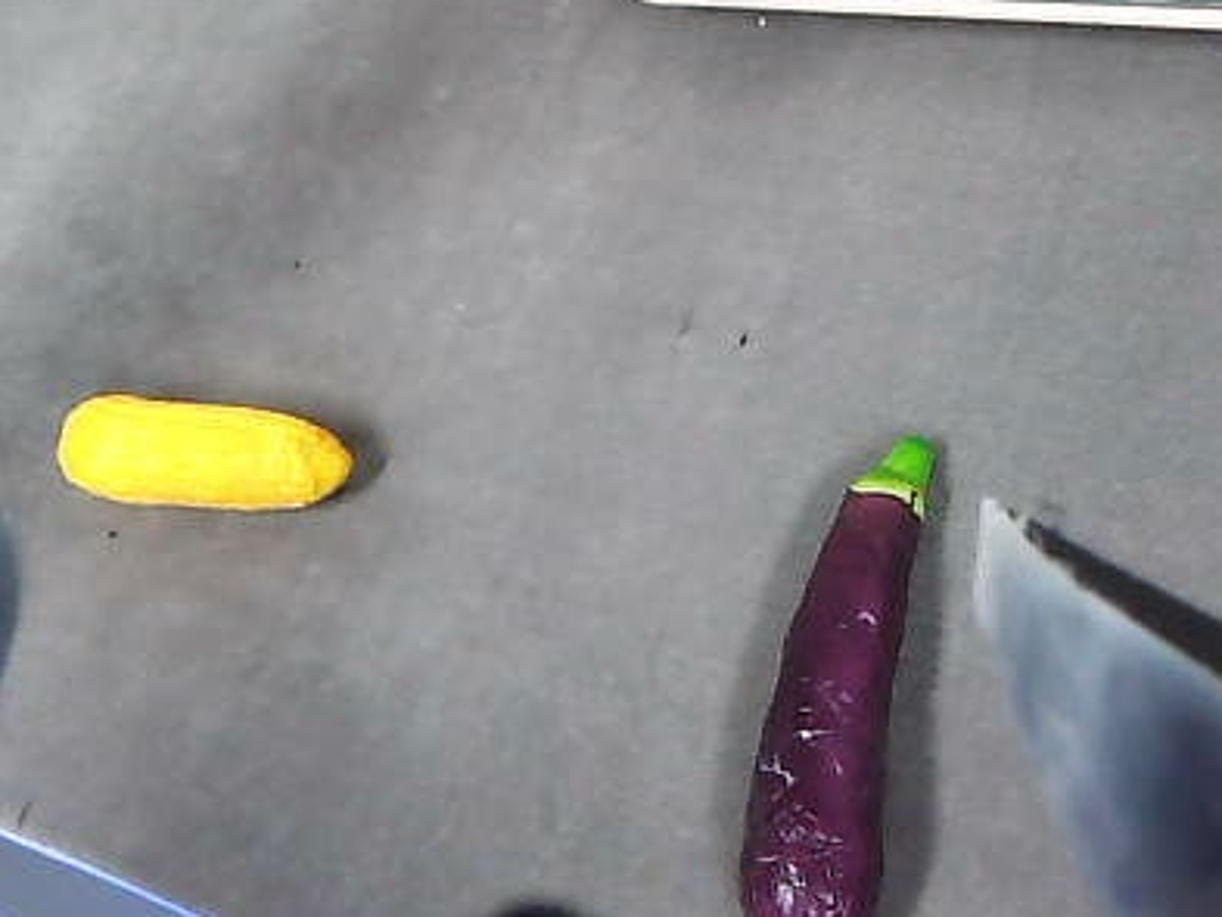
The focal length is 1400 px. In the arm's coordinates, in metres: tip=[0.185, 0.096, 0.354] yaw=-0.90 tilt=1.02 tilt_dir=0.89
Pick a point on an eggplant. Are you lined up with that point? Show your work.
Eggplant: pixel (837, 728)
Going straight down, the gripper lands: below the picture
Offset right in the picture ≈ -0.003 m
Offset up in the picture ≈ 0.073 m
Picture right, in the arm's axes = (cos(yaw), sin(yaw)) = (cos(-0.90), sin(-0.90)) = (0.622, -0.783)
Picture up, in the arm's axes = (-sin(yaw), cos(yaw)) = (0.783, 0.622)
Move = offset right × picture right + offset up × picture up = -0.003 × (0.622, -0.783) + 0.073 × (0.783, 0.622) = (0.055, 0.048) m
Goal = tip + move = (0.185, 0.096) + (0.055, 0.048) = (0.240, 0.144) m
Distance to move = √(0.055² + 0.048²) = 0.073 m
Lined up (within 0.02 m)? 0.073 ≥ 0.02, so no
